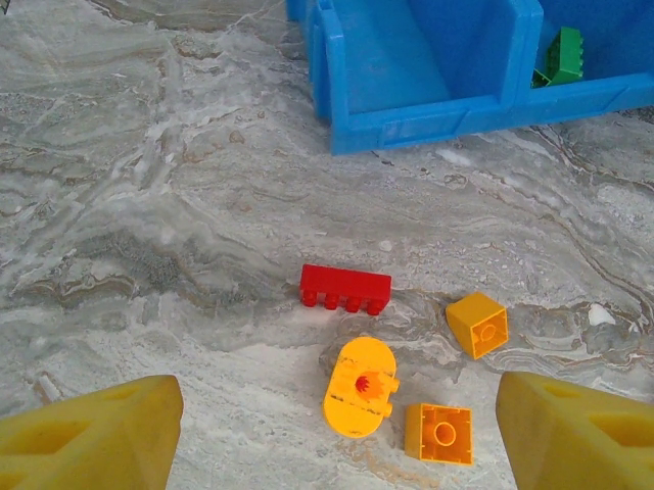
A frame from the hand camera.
The depth of the point at <467, 359> is 11.7 in.
The distance between the lens and the point at <225, 396> is 10.9 in.
The camera sees the point at <454, 115> at a depth of 12.9 in.
The real-world distance between the point at <454, 115> and the point at <432, 435> is approximately 9.5 in.
As for the point at <283, 87> and the point at <437, 244>, the farther away is the point at <283, 87>.
From the lens, the point at <454, 156> is about 14.7 in away.
